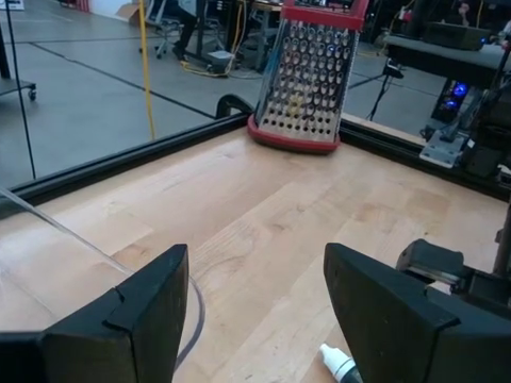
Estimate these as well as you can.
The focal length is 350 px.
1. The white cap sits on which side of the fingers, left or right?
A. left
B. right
B. right
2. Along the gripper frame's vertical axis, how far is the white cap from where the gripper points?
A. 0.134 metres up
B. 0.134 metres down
B. 0.134 metres down
